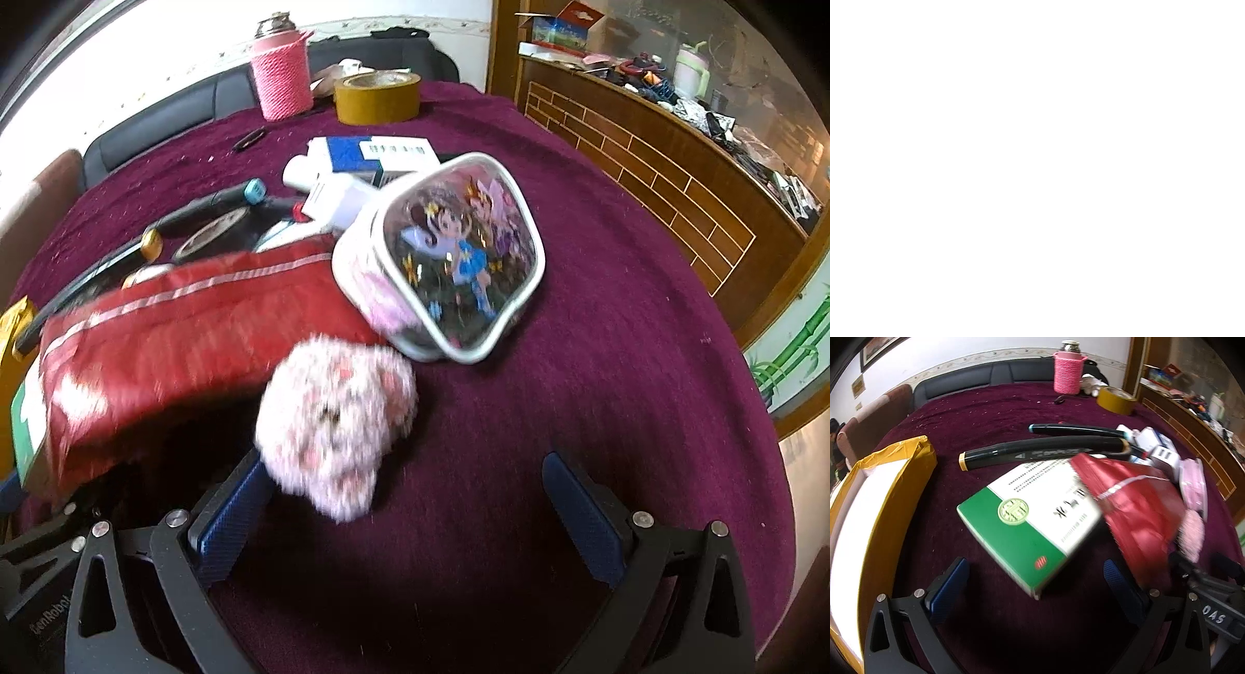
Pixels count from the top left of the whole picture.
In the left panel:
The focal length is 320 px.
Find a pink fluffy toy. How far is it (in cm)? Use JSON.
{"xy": [337, 425], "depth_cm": 9.2}
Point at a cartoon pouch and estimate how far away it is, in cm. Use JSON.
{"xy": [456, 259], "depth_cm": 11.7}
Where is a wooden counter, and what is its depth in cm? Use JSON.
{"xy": [649, 156], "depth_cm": 49.9}
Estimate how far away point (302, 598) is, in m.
0.085
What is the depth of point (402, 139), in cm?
17.1
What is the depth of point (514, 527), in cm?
9.9
